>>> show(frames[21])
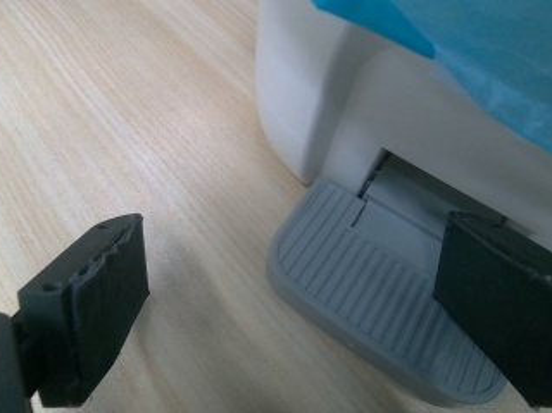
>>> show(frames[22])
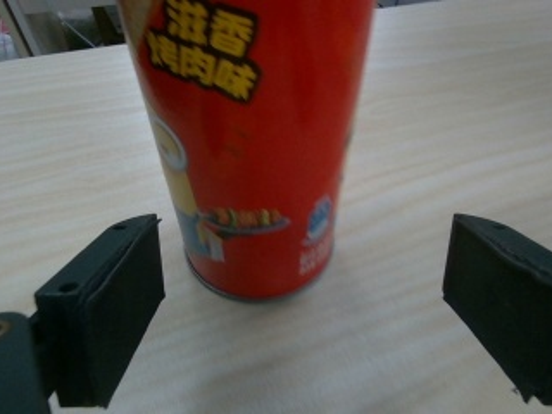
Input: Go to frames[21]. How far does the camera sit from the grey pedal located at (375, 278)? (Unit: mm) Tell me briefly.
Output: It's 111 millimeters away.
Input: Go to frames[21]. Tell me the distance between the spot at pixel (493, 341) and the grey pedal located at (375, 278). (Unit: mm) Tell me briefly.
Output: About 37 millimeters, straight-line.
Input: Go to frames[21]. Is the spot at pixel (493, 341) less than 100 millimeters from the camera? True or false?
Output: true
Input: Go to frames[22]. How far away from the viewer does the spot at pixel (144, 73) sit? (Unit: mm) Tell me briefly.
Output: The depth is 93 millimeters.
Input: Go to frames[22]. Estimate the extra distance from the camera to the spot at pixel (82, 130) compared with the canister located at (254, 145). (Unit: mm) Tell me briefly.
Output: Close to 134 millimeters.
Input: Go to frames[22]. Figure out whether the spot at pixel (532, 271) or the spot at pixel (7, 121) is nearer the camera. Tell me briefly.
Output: The spot at pixel (532, 271) is the nearer one.
